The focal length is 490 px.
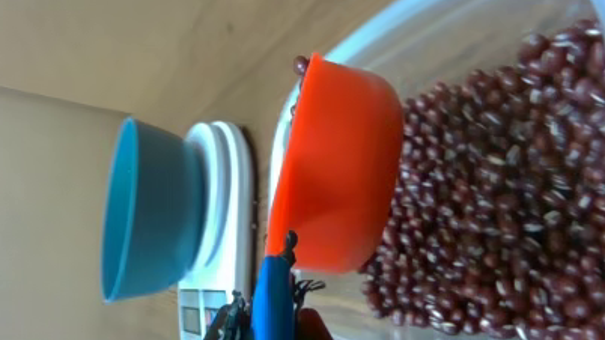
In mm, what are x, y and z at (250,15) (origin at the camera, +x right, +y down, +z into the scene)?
(-54, -161, 503)

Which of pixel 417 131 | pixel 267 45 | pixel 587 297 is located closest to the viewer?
pixel 587 297

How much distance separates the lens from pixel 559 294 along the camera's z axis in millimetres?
152

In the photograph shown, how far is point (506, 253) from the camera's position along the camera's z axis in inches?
6.55

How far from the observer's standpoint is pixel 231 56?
0.539m

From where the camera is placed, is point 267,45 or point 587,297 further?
point 267,45

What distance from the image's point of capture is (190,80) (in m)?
0.683

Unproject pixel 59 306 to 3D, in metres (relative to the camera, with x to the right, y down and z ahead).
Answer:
(-0.546, 0.306, 1.085)

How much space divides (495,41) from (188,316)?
0.411 meters

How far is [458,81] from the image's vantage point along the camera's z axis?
0.590 ft

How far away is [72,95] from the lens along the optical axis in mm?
1063

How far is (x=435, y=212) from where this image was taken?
0.191 metres

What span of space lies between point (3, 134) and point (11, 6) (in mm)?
456

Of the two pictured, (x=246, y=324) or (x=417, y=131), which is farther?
(x=417, y=131)

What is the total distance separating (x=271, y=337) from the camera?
0.074 metres

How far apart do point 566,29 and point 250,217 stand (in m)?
0.306

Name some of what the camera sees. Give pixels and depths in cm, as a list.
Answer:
- beans (515, 185): 16.5 cm
- bowl (142, 209): 37.0 cm
- red scoop (333, 163): 12.5 cm

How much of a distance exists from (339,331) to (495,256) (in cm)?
14.4
